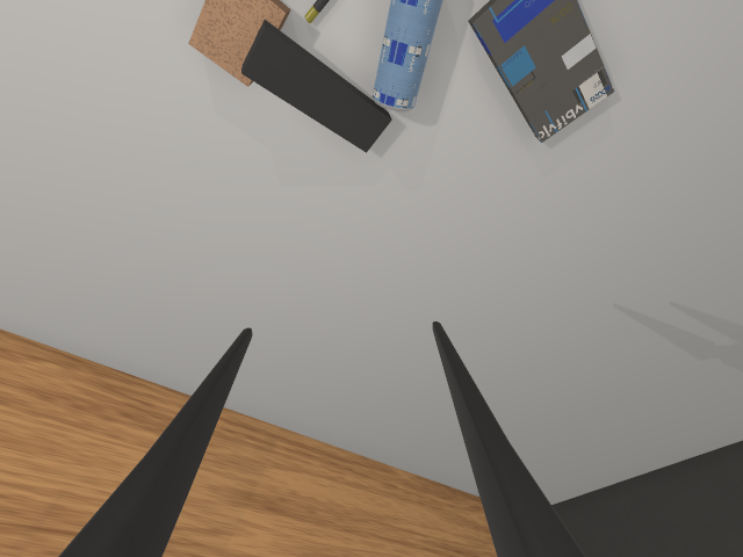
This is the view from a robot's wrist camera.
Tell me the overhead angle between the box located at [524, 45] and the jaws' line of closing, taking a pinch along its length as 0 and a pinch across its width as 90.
50 deg.
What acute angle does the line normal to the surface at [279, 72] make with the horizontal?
76 deg.
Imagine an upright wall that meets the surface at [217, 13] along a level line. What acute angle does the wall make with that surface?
90 deg.
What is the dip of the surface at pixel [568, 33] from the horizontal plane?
0 deg.
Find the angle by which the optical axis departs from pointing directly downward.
40 deg.
